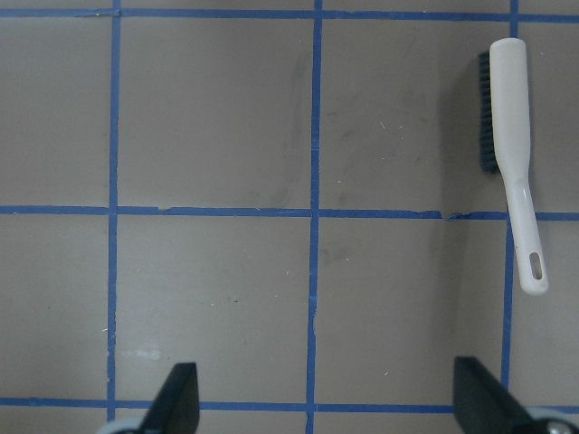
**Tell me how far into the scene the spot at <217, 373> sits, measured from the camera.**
51cm

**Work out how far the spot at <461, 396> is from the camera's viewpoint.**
14cm

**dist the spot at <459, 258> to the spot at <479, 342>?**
11cm

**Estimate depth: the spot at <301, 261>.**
51cm

